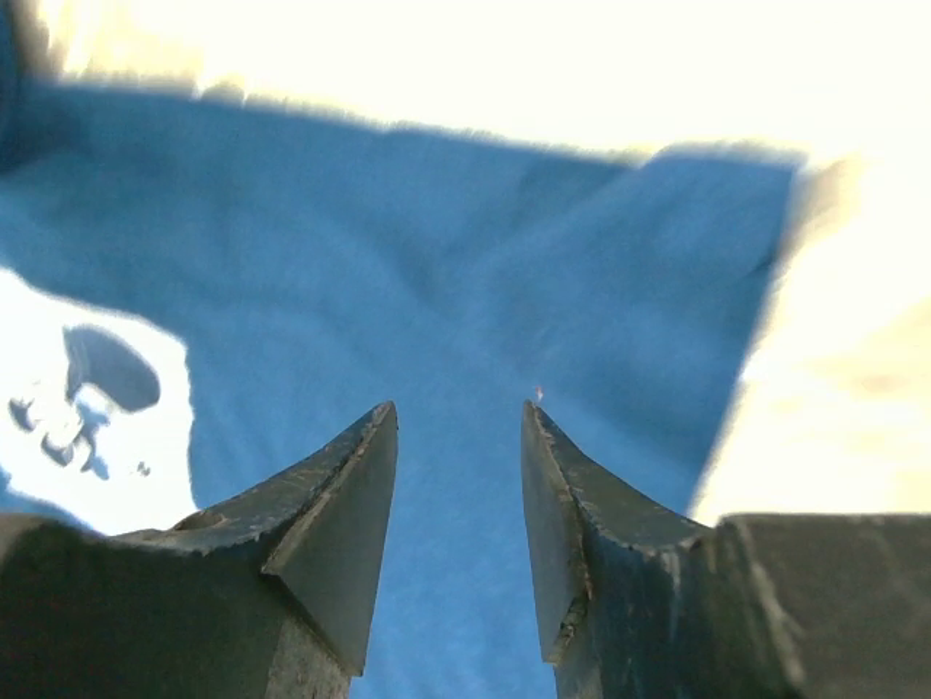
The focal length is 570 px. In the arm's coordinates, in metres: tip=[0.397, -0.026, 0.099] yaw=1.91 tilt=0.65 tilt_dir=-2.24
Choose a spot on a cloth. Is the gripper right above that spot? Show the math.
Cloth: pixel (328, 268)
Spot straight below the gripper: (546, 328)
Gap right in the image ≈ -0.101 m
Gap up in the image ≈ 0.015 m
Image right, in the arm's axes = (cos(yaw), sin(yaw)) = (cos(1.91), sin(1.91)) = (-0.333, 0.943)
Image up, in the arm's axes = (-sin(yaw), cos(yaw)) = (-0.943, -0.333)
Move = gap right · image right + gap up · image up = -0.101 · (-0.333, 0.943) + 0.015 · (-0.943, -0.333) = (0.019, -0.100) m
Goal = tip + move = (0.397, -0.026) + (0.019, -0.100) = (0.416, -0.126) m
Length of the move = √(0.019² + (-0.100)²) = 0.102 m
Lined up (within 0.02 m)? 0.102 ≥ 0.02, so no
